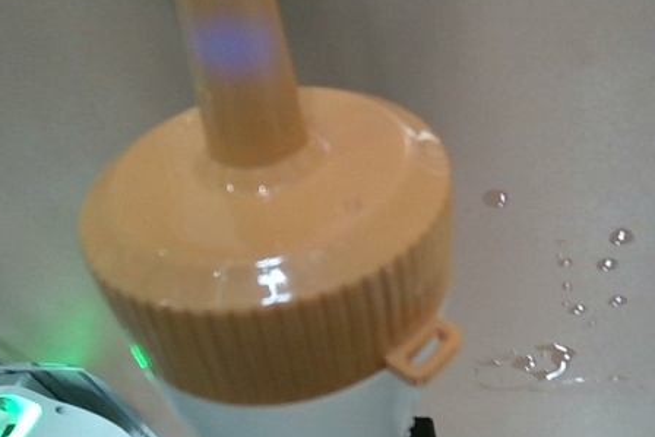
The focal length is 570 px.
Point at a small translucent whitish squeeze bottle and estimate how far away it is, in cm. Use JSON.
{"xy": [265, 238], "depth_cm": 7.3}
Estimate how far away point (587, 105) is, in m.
0.257
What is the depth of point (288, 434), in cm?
8.9
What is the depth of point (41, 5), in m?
0.251
